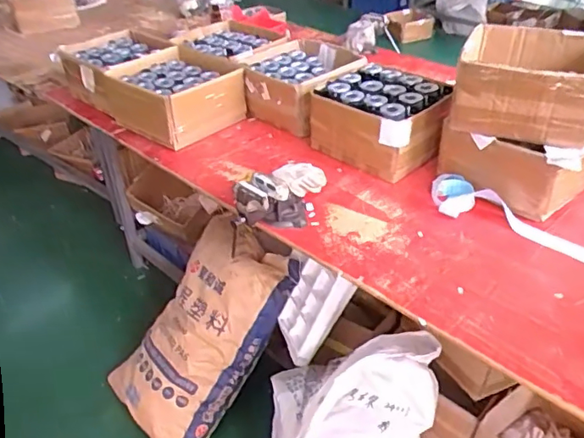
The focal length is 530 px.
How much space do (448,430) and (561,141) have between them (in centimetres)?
75.7

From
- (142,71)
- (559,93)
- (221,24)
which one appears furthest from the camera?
(221,24)

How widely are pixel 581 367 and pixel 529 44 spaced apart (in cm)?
83.3

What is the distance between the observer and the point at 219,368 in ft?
5.049

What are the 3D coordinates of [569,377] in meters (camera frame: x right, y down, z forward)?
(0.476, 0.272, 0.918)

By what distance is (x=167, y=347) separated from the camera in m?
1.603

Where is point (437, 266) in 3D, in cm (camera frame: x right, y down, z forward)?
(31.6, 10.3, 115.8)

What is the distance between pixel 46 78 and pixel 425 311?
69.93 inches

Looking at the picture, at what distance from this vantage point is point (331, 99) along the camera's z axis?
146.7 centimetres

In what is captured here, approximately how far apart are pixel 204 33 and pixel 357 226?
1082 millimetres

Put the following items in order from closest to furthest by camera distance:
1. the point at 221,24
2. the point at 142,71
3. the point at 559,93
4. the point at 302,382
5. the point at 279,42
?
1. the point at 559,93
2. the point at 302,382
3. the point at 142,71
4. the point at 279,42
5. the point at 221,24

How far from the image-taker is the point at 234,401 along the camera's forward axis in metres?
1.612

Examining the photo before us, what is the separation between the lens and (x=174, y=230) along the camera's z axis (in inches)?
79.30

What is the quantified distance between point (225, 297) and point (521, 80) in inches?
37.64

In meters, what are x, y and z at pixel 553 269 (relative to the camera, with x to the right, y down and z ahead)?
(0.562, 0.109, 1.149)

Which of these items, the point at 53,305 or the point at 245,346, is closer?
the point at 245,346

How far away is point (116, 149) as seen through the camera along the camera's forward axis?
2.019 meters

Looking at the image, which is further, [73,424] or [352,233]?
[73,424]

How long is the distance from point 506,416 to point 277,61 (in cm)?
123.3

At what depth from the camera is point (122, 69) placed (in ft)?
5.319

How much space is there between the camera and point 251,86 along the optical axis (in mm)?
1659

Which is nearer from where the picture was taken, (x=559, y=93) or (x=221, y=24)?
(x=559, y=93)

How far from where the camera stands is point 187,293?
1.661 m
